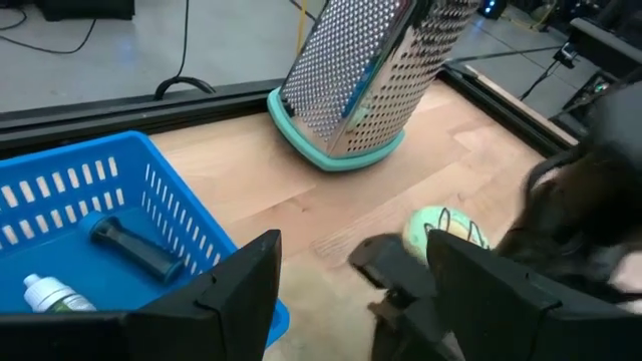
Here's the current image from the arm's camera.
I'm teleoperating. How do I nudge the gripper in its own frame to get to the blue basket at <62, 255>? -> 167 mm to the left, then 51 mm down, then 70 mm forward
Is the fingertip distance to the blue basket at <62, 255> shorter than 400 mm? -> yes
